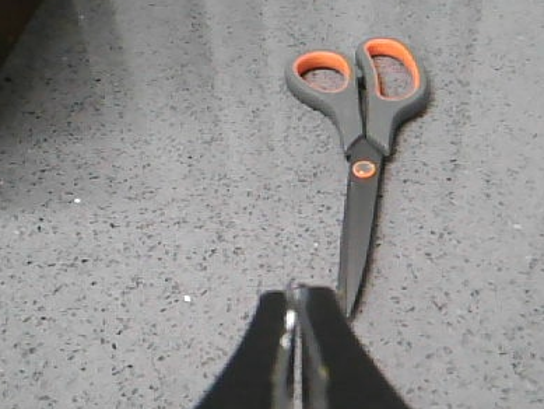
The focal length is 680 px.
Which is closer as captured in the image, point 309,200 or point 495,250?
point 495,250

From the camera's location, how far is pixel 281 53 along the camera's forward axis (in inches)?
16.29

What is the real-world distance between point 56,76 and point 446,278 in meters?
0.260

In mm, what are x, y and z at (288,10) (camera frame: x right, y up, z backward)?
(11, 131, -454)

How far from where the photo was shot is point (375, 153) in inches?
12.89

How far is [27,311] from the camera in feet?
0.929

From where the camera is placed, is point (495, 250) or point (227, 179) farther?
point (227, 179)

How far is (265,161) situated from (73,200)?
0.305 ft

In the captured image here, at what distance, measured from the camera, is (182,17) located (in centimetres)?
45.4

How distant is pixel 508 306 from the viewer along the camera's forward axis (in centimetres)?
26.7

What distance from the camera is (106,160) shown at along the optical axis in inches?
13.73

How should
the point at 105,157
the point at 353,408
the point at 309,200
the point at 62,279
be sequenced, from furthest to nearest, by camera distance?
the point at 105,157, the point at 309,200, the point at 62,279, the point at 353,408

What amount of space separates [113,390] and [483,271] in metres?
0.150

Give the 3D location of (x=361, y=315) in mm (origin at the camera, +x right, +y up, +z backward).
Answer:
(35, -43, -269)

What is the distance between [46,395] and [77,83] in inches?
8.05

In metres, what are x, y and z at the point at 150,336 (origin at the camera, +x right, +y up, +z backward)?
(-0.046, -0.050, -0.270)

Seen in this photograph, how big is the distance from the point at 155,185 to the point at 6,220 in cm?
6.9

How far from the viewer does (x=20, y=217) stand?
323mm

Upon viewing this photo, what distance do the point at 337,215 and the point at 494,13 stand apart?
0.691 ft

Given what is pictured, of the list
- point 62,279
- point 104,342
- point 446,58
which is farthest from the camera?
point 446,58

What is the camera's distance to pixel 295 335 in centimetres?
9.7

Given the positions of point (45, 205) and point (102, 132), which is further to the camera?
point (102, 132)

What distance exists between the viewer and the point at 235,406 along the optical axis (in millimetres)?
80
